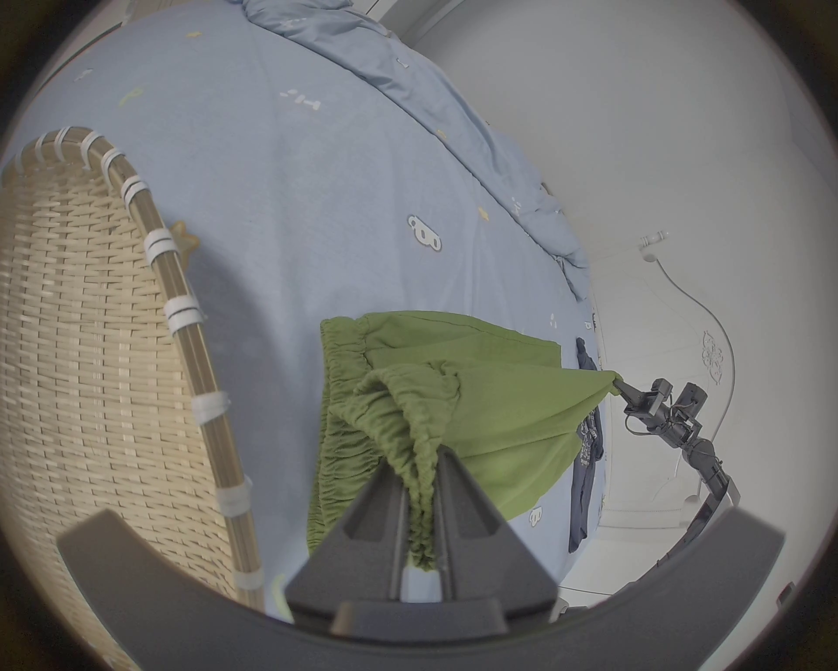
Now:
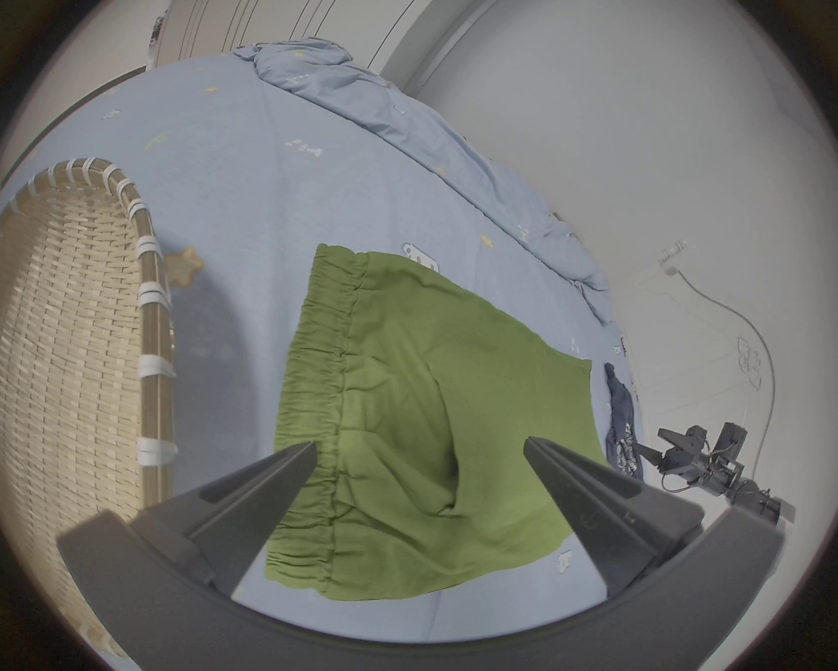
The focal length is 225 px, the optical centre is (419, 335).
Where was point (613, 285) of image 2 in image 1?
[591, 262]
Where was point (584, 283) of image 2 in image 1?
[565, 259]
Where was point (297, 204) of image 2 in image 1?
[299, 167]
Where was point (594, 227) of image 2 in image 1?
[579, 203]
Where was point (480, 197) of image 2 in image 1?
[478, 165]
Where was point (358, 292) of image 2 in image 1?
moved
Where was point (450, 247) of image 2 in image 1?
[450, 221]
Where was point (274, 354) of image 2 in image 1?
[292, 342]
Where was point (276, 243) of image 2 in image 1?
[280, 214]
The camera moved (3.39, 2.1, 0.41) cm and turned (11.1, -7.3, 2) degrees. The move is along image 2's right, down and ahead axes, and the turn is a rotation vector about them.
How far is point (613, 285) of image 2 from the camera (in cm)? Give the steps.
In image 1: (591, 262)
Lens distortion: too large to triangulate
Estimated depth ≈ 106.6 cm
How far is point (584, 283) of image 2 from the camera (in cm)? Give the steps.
In image 1: (565, 259)
Lens distortion: too large to triangulate
Estimated depth ≈ 69.1 cm
